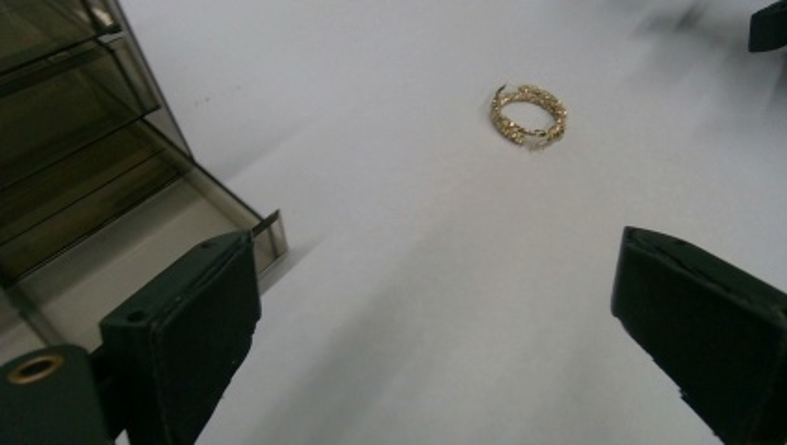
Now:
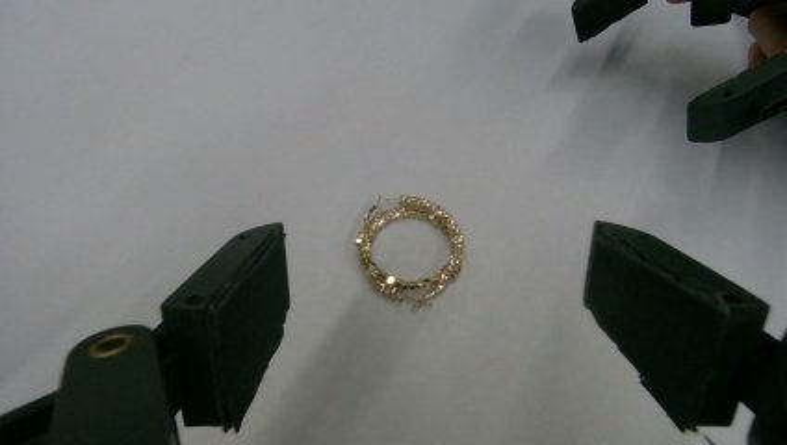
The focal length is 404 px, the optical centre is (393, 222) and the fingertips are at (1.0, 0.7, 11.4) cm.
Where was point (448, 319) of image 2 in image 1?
[555, 159]
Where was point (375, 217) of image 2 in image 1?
[502, 96]
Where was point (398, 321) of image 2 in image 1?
[519, 157]
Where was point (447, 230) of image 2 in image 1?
[553, 109]
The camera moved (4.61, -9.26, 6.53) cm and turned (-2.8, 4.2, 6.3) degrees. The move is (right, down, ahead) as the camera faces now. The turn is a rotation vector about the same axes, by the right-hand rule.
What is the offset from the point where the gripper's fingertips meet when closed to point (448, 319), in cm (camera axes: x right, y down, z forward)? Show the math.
Match in image 1: (555, 159)
Lens distortion: small
Corrected for the turn = (555, 159) rotated by (2.8, -4.2, -6.3) degrees = (514, 125)
Disparity in y = 125 - 319 = -194 px
Pixels from centre = 125 - 222 = -97 px
Depth = (focal length × move down - pixels from centre × move ahead) / disparity = (404 × (-9.26) - (-97) × 6.53) / (-194) = (-3741.04 - (-633.41)) / (-194) = -3107.63 / (-194) = 16.0 cm
Right of the camera = (x - centre x) × depth / focal length = (448 - 393) × 16.0 / 404 = 2.2 cm
Down from the camera = (y - centre y) × depth / focal length = (319 - 222) × 16.0 / 404 = 3.8 cm
Offset = (right, down, depth) - fingertips = (2.2, 3.8, 16.0) - (1.0, 0.7, 11.4) = (1.2, 3.1, 4.6) cm
Between the fingers? no
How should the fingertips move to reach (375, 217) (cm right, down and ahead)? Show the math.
Match in image 1: (502, 96)
Lens distortion: small
Corrected for the turn = (502, 96) rotated by (2.8, -4.2, -6.3) degrees = (457, 67)
Disparity in y = 67 - 217 = -150 px
Pixels from centre = 67 - 222 = -155 px
Depth = (focal length × move down - pixels from centre × move ahead) / disparity = (404 × (-9.26) - (-155) × 6.53) / (-150) = (-3741.04 - (-1012.15)) / (-150) = -2728.89 / (-150) = 18.2 cm
Right of the camera = (x - centre x) × depth / focal length = (375 - 393) × 18.2 / 404 = -0.8 cm
Down from the camera = (y - centre y) × depth / focal length = (217 - 222) × 18.2 / 404 = -0.2 cm
Offset = (right, down, depth) - fingertips = (-0.8, -0.2, 18.2) - (1.0, 0.7, 11.4) = (-1.8, -0.9, 6.8) cm
Between the fingers? no
